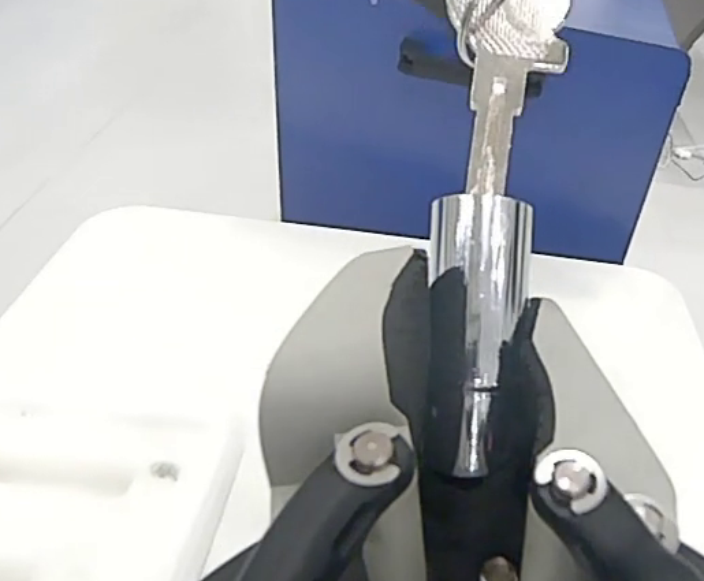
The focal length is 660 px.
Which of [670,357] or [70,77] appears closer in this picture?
[670,357]

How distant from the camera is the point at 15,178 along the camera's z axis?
6.190 ft

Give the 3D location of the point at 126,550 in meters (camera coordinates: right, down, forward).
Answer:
(-0.122, 0.142, 0.374)

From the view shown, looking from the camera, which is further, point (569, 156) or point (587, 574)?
point (569, 156)

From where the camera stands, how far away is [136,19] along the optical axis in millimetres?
2885

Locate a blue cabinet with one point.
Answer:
[472, 127]

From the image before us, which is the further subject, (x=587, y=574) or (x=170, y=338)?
(x=170, y=338)

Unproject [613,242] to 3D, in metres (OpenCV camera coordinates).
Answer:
(0.286, -0.054, 0.690)

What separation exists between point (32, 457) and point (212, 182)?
1567mm

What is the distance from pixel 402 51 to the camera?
2.067ft

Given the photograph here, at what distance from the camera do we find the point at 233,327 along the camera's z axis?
0.569m

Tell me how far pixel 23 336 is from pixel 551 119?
500 millimetres

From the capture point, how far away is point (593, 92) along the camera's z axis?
608 millimetres

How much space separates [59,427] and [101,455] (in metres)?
0.038

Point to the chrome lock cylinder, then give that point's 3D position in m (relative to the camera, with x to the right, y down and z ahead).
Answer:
(481, 264), at (0.023, -0.005, 0.116)

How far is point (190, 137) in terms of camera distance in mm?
2119

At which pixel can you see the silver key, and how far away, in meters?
(506, 32), 0.130 meters

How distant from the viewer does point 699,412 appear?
497 mm

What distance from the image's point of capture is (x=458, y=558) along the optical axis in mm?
109

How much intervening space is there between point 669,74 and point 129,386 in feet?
1.771
